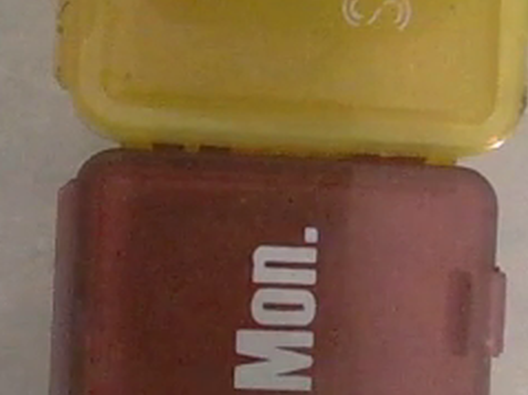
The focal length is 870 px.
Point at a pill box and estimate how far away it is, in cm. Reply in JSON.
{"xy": [270, 312], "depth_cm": 7.6}
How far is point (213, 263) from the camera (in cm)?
7.5
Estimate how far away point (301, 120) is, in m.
0.07
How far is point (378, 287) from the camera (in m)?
0.08
